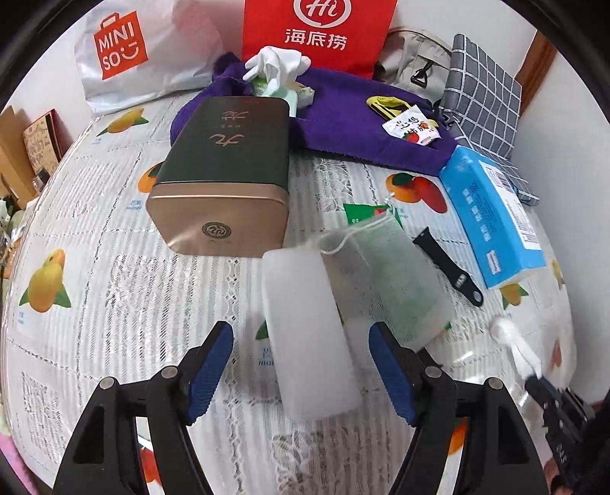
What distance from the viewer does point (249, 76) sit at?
222mm

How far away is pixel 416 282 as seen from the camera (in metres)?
0.161

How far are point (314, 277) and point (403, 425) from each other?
126 millimetres

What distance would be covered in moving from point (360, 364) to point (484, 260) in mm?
174

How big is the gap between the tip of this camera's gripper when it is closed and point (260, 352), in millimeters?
31

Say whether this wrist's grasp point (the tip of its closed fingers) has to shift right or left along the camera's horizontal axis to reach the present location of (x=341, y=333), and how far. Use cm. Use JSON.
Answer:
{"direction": "right", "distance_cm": 1.8}

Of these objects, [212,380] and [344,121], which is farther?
[344,121]

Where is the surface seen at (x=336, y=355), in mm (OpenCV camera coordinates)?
(15, 39, 93)

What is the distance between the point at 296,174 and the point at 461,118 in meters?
0.352

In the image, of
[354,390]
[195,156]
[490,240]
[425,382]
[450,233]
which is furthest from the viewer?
[450,233]

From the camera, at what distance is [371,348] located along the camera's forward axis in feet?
0.341

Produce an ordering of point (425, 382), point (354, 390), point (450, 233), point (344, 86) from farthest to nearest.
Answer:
point (344, 86) → point (450, 233) → point (354, 390) → point (425, 382)

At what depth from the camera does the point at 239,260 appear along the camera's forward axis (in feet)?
0.523

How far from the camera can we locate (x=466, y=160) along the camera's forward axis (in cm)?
19.1

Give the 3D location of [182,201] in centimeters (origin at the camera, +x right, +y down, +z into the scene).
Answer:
(-6.0, -3.2, 10.5)

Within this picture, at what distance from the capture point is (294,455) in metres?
0.108

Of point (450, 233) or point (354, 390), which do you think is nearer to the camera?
point (354, 390)

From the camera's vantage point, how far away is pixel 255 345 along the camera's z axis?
0.444 feet

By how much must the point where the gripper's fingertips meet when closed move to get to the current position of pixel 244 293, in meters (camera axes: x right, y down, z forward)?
(-0.037, -0.016, 0.019)

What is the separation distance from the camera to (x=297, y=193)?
0.194 metres

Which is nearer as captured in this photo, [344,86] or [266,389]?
[266,389]

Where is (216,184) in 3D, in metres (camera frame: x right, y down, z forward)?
(-0.043, -0.040, 0.107)

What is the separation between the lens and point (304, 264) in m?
0.110

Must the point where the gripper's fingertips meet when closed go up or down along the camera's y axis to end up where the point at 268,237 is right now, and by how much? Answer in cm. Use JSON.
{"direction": "up", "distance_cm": 5.1}

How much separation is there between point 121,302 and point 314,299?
0.136 metres

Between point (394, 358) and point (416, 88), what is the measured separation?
456 mm

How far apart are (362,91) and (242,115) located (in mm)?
287
